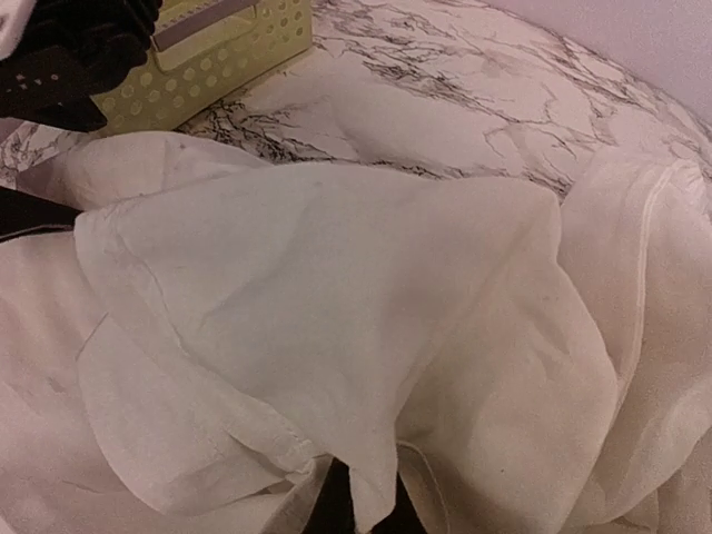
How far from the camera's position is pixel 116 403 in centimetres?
15.5

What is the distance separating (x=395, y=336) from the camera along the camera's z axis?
13.5 centimetres

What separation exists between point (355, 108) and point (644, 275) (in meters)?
0.215

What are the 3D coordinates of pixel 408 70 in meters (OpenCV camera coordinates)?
(0.042, -0.157, 0.278)

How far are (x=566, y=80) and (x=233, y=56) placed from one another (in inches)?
11.18

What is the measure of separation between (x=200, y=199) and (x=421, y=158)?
14.0 centimetres

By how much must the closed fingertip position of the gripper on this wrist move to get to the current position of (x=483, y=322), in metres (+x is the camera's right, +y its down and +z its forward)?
(0.043, -0.033, 0.036)

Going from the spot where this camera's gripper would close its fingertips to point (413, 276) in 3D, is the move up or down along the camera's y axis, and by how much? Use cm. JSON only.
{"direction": "up", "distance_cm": 4.8}

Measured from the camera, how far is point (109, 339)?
0.564ft

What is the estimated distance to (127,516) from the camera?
131 millimetres

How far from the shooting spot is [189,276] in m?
0.143

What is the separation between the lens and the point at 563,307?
0.375 feet

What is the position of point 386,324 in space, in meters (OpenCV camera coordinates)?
(0.011, 0.021, 0.137)

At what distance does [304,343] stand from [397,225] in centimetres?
5.9

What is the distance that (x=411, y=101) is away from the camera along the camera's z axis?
25.8 cm

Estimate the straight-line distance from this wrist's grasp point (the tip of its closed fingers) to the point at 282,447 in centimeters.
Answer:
6.7

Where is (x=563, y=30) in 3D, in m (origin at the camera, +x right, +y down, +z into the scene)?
(0.229, -0.261, 0.323)

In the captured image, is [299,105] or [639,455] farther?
[299,105]

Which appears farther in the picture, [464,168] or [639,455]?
[464,168]

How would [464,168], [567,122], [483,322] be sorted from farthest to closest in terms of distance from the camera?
[567,122] > [464,168] > [483,322]

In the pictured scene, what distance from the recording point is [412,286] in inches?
5.54

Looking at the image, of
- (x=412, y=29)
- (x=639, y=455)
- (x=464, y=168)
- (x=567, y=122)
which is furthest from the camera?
(x=412, y=29)

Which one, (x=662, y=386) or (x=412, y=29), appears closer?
(x=662, y=386)

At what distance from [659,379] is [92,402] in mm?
241

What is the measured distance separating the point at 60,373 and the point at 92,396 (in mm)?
32

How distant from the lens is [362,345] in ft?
0.444

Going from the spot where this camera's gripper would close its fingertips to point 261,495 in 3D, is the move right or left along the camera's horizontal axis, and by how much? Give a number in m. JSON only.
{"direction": "left", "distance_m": 0.042}
